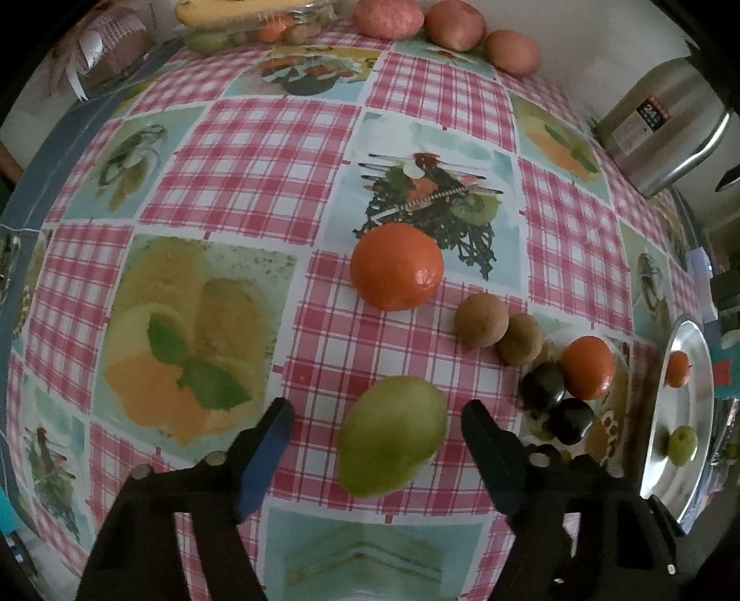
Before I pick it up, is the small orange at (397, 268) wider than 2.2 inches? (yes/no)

no

